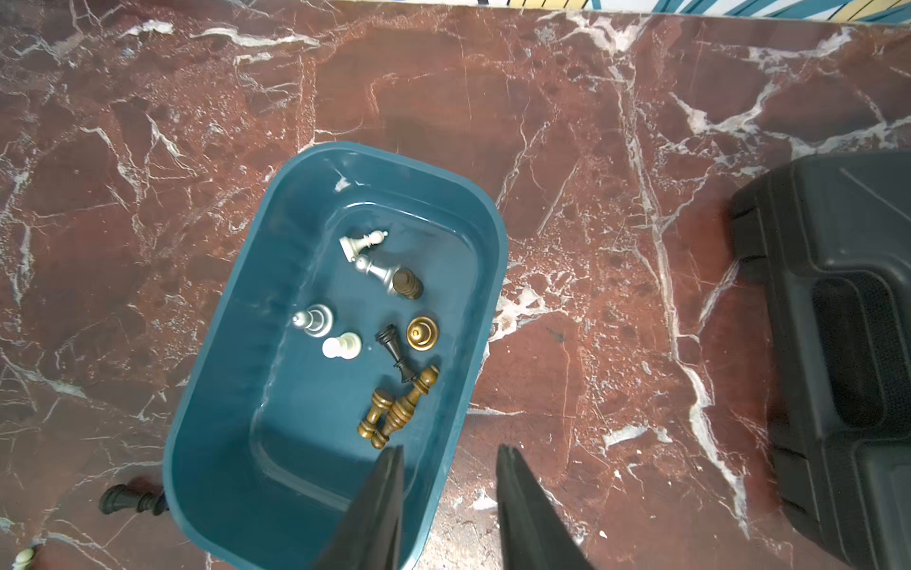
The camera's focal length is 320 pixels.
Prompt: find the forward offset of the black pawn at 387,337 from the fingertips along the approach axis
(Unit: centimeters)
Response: 13.7cm

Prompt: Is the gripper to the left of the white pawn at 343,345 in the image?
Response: no

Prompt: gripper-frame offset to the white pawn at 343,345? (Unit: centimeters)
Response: 8.1cm to the left / 6.3cm down / 13.5cm forward

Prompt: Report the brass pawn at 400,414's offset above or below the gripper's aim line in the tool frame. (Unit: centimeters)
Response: 9.8cm down

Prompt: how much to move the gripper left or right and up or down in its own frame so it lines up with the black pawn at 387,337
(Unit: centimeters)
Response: 4.7cm to the left / 5.7cm down

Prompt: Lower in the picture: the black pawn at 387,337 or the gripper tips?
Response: the gripper tips

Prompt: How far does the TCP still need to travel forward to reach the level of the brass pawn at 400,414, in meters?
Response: 0.106m

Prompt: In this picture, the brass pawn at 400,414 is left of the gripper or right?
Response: left

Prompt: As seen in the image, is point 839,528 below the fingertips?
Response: yes

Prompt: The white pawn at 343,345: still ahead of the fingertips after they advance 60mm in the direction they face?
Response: yes

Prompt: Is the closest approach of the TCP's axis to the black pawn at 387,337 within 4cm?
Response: no

